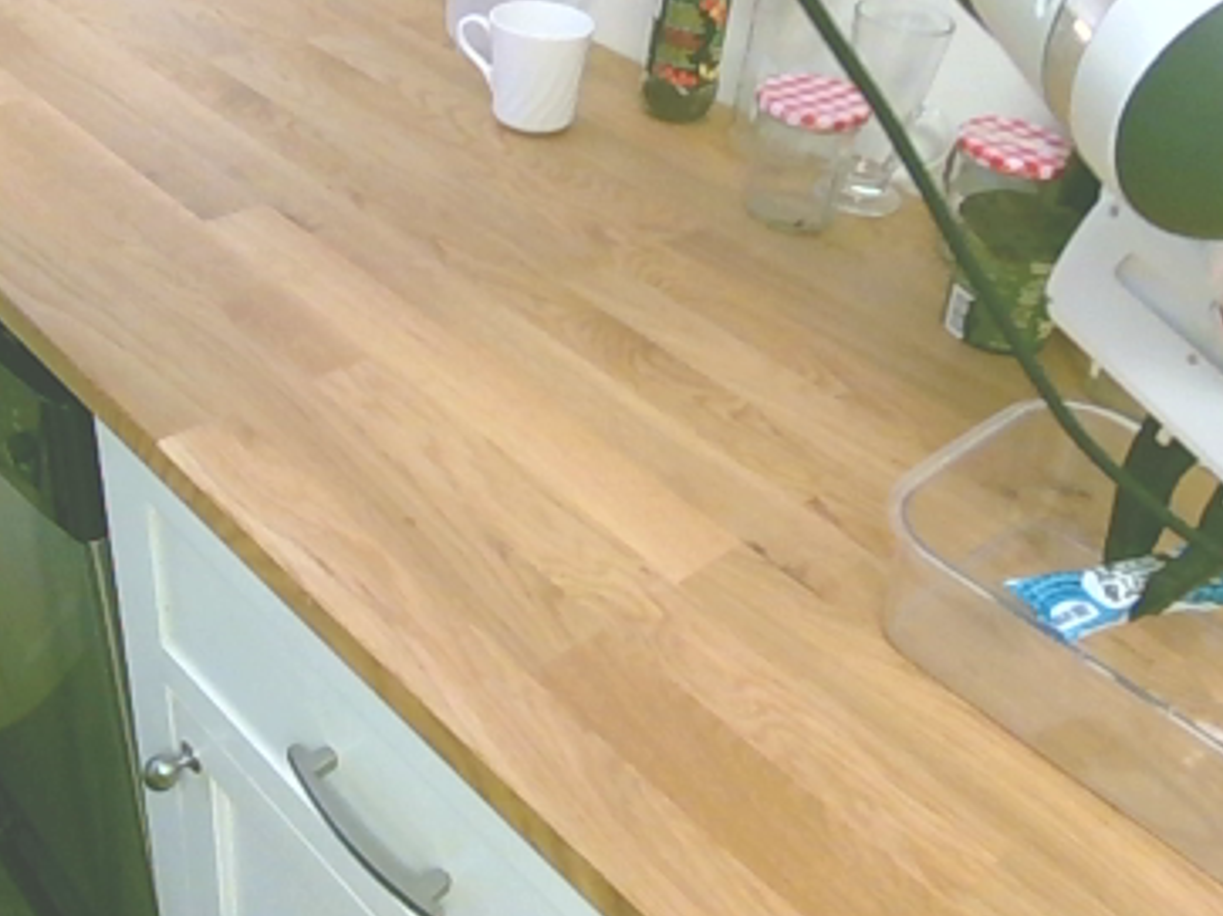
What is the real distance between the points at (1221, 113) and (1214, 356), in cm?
18.1
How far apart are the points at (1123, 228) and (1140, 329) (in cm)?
4.1
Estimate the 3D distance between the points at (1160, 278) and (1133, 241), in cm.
1.8
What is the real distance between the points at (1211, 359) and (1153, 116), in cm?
18.2
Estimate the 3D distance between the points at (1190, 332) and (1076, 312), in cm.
5.7
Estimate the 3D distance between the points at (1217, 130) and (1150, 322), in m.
0.191
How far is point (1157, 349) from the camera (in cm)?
52.0
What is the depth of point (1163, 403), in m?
0.523
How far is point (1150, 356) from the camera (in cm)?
52.3
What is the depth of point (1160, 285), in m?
0.514
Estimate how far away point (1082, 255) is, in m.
0.543
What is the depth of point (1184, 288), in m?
0.504
